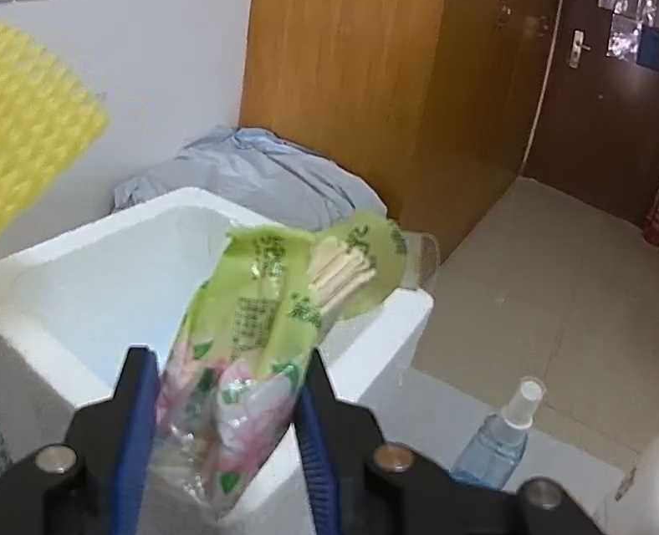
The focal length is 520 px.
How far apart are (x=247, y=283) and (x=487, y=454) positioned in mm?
232

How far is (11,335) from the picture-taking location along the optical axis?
179 millimetres

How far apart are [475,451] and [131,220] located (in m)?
0.25

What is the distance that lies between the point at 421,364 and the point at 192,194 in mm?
1434

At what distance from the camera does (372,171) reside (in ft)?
4.59

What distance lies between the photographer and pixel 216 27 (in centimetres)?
129.8

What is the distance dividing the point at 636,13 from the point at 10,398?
148.64 inches

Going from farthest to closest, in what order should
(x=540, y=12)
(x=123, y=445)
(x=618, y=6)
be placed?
(x=618, y=6)
(x=540, y=12)
(x=123, y=445)

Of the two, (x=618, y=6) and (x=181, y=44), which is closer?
(x=181, y=44)

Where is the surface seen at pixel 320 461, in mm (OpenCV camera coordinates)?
(0, 35, 88)

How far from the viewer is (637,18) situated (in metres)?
2.69

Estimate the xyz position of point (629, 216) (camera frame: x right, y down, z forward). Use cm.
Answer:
(219.5, -31.5, 323.6)

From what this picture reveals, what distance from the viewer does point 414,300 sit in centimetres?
26.5

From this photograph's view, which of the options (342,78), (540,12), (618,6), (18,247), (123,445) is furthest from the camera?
(618,6)

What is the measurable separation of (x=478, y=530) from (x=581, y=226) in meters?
3.32

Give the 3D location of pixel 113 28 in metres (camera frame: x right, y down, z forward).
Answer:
(-0.483, -0.557, 1.015)

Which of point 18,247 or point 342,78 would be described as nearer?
point 18,247

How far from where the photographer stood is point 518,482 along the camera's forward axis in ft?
1.20

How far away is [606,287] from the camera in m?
2.36

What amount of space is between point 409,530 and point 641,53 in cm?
373.9

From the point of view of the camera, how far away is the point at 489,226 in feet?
8.78

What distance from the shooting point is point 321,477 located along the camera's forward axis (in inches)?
3.40

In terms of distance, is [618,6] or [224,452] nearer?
[224,452]
